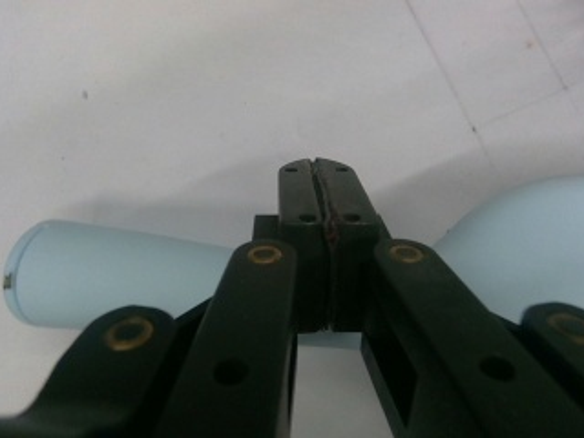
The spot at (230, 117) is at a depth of 0.131m.
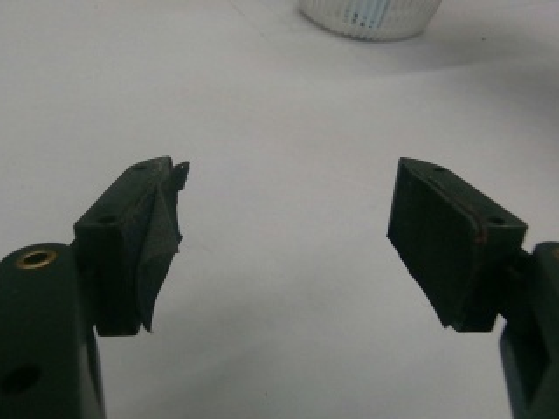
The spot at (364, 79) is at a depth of 0.278m.
